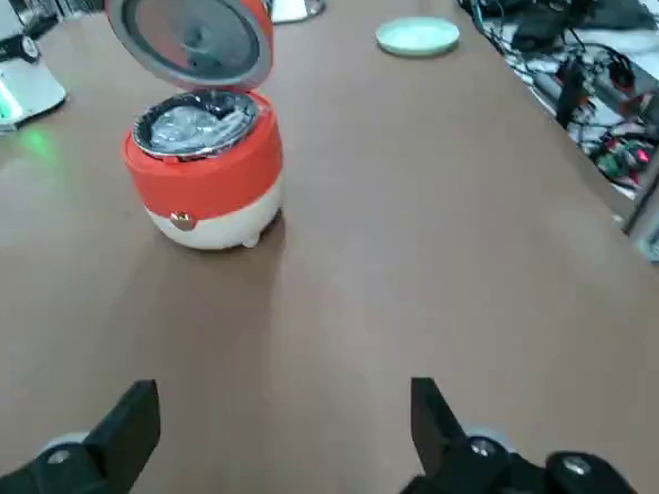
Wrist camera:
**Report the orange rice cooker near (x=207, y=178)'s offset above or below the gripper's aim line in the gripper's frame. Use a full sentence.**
In the tool frame, the vertical correction needed to align with the orange rice cooker near (x=207, y=178) is 7.5 cm up.

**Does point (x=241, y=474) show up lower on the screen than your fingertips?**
Yes.

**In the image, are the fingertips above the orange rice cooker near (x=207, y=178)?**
No.

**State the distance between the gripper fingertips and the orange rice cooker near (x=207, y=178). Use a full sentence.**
From the end effector fingertips to the orange rice cooker near (x=207, y=178) it is 31.7 cm.

